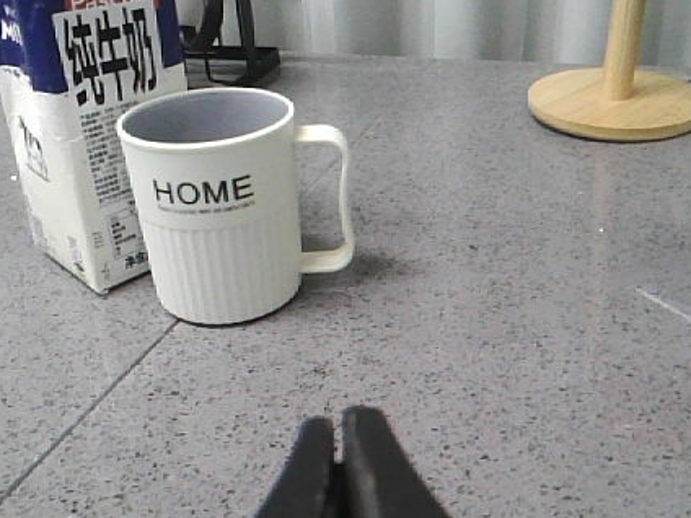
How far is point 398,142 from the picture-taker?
0.59 m

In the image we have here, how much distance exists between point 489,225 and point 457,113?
0.640 ft

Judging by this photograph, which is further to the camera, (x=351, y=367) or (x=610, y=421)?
(x=351, y=367)

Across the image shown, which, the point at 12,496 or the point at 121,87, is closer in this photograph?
the point at 12,496

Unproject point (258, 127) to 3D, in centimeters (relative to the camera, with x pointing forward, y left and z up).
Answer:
(39.8, 4.3, 6.5)

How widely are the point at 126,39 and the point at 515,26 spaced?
19.84 inches

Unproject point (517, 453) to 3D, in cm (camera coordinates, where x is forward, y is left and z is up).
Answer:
(30.9, -6.6, -7.4)

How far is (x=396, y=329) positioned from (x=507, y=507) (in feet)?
0.38

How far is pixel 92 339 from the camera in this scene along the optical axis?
1.283 feet

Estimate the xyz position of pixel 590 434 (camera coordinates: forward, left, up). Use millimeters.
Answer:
(317, -96, -68)

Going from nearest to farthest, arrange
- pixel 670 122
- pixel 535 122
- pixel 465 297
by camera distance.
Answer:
pixel 465 297 → pixel 670 122 → pixel 535 122

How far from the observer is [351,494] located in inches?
3.55

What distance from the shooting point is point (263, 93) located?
0.39m

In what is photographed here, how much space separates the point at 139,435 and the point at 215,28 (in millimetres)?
383

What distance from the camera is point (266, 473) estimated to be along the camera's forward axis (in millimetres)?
307

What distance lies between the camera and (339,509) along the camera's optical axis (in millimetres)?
88

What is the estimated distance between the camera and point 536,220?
1.555 feet

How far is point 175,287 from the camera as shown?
1.274 ft

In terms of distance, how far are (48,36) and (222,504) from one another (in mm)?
215

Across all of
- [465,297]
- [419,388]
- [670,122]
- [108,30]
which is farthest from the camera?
[670,122]

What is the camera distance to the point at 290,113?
37.0cm

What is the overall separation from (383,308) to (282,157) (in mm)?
93

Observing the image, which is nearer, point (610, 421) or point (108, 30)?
point (610, 421)
